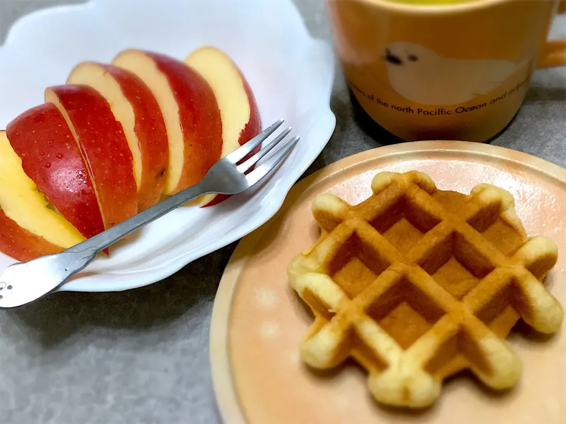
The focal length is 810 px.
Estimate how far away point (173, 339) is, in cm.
31.0
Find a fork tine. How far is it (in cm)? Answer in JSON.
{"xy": [253, 143], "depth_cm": 31.8}
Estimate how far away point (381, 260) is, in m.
0.29
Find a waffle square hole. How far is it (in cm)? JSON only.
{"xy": [404, 312], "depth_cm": 29.0}
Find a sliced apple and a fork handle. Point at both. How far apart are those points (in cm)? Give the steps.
Sliced apple: pixel (227, 101), depth ≈ 34.3 cm
Fork handle: pixel (138, 220), depth ≈ 29.8 cm
Difference across the image ≈ 5.8 cm
Depth difference = 34.3 - 29.8 = 4.5 cm
Distance = sqrt(difference across the image^2 + depth difference^2) = sqrt(5.8^2 + 4.5^2) = 7.3 cm
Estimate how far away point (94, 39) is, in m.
0.37
